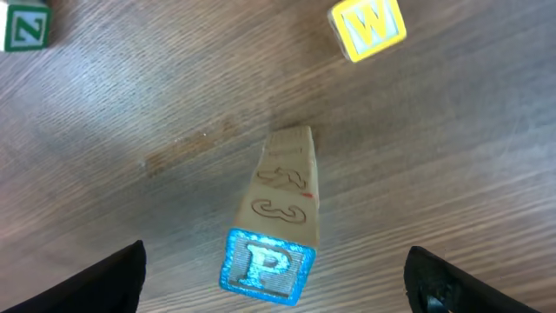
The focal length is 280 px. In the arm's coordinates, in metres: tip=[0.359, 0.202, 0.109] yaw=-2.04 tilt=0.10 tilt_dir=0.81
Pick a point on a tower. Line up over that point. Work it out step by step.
Tower: at (284, 186)
Going straight down, the gripper lands at: (274, 259)
Gap right in the picture ≈ 0.001 m
Gap up in the picture ≈ 0.009 m
Picture right, in the arm's axes = (cos(yaw), sin(yaw)) = (cos(-2.04), sin(-2.04)) = (-0.452, -0.892)
Picture up, in the arm's axes = (-sin(yaw), cos(yaw)) = (0.892, -0.452)
Move = gap right × picture right + gap up × picture up = 0.001 × (-0.452, -0.892) + 0.009 × (0.892, -0.452) = (0.008, -0.005) m
New position = tip + move = (0.359, 0.202) + (0.008, -0.005) = (0.367, 0.197) m
Length of the move = √(0.008² + (-0.005)²) = 0.009 m
Already lined up (within 0.02 m)? 0.009 < 0.02, so yes
